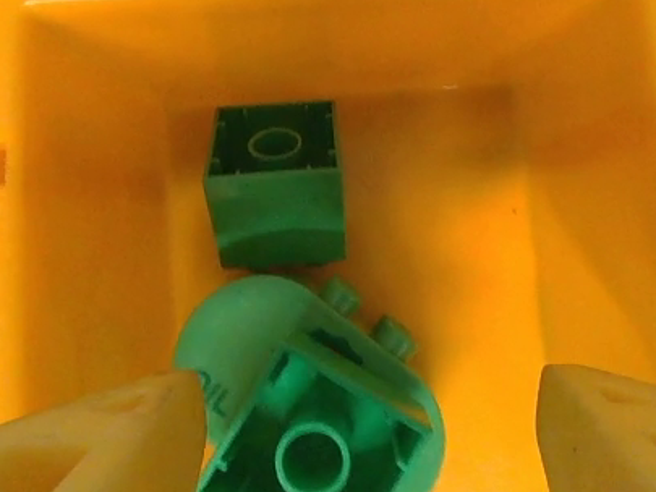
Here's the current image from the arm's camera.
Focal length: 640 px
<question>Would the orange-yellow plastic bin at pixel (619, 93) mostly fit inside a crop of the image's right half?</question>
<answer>yes</answer>
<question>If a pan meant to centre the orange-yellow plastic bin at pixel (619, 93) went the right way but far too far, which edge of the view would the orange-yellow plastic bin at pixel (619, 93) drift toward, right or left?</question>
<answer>left</answer>
